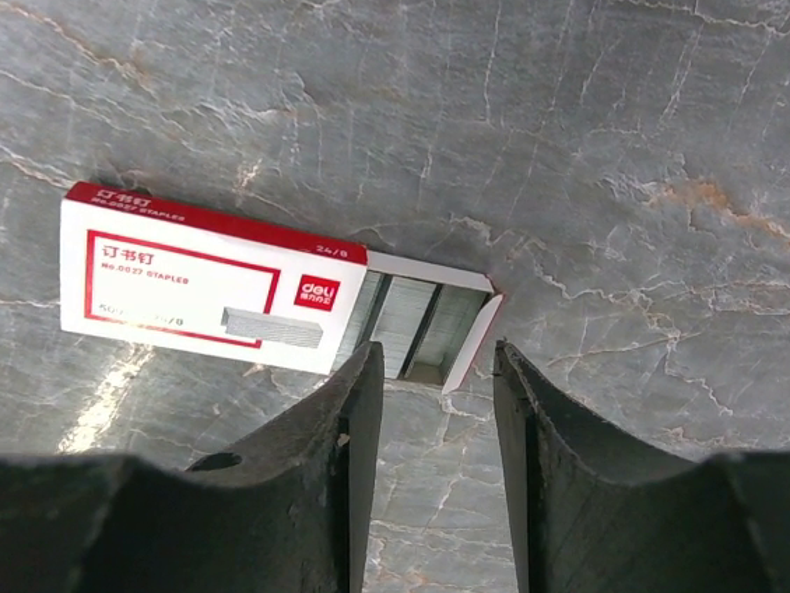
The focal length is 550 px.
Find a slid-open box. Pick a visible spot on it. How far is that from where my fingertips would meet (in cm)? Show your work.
Where the fingertips would meet: at (436, 354), depth ~ 14.9 cm
Slid-open box: at (165, 273), depth ~ 13.0 cm
Ahead = object depth - fingertip depth = 13.0 - 14.9 = -1.9 cm
Right of the fingertips ~ -6.5 cm
Down from the fingertips ~ -2.2 cm
Total distance = sqrt(ahead**2 + right**2 + down**2) = sqrt((-1.9)**2 + (-6.5)**2 + (-2.2)**2) = 7.1 cm
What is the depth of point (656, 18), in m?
0.127
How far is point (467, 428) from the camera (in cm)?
19.8
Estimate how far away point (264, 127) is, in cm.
12.7
